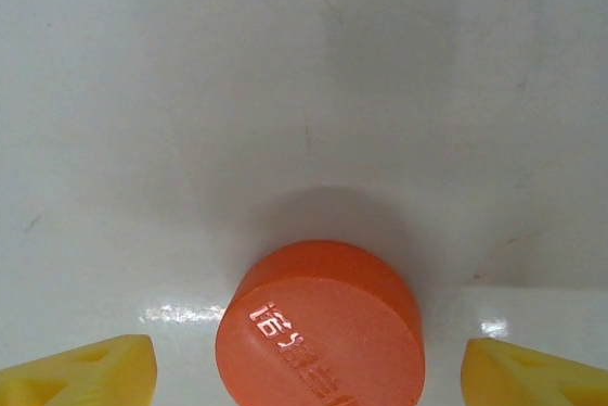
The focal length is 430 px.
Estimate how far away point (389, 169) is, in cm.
9.9
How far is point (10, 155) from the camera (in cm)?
11.6
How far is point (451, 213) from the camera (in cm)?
10.0
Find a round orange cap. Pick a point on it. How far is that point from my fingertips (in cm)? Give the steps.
Where the fingertips would meet: pixel (308, 356), depth ≈ 9.4 cm
Round orange cap: pixel (320, 355), depth ≈ 9.9 cm
Forward = object depth - fingertip depth = 9.9 - 9.4 = 0.5 cm
Right of the fingertips ≈ 0.3 cm
Down from the fingertips ≈ 0.2 cm
Straight-line distance = √(forward² + right² + down²) = √(0.5² + 0.3² + 0.2²) = 0.6 cm
